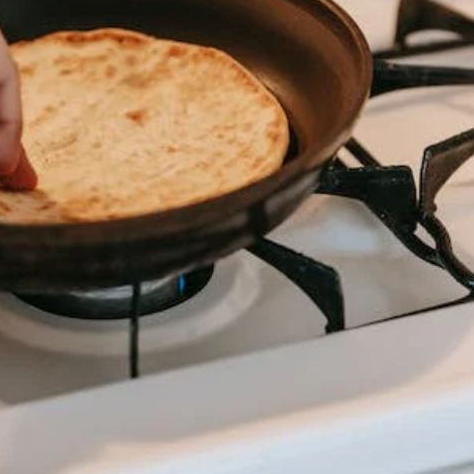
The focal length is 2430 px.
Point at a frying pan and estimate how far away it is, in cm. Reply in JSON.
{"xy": [151, 6], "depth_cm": 121.1}
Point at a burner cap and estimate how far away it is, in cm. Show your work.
Location: (122, 298)
Edges: (19, 298), (204, 286)
Size in the image = sqrt((204 - 19)^2 + (298 - 286)^2) = 185 px
Real size ≈ 8.2 cm
Depth = focal length * real size / size in the image = 2430 * 8.2 / 185 = 107.7 cm
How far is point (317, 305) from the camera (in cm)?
104.7
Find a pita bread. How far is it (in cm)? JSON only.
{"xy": [122, 132], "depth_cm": 114.0}
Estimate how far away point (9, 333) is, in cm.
107.3
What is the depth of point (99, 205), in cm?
108.1
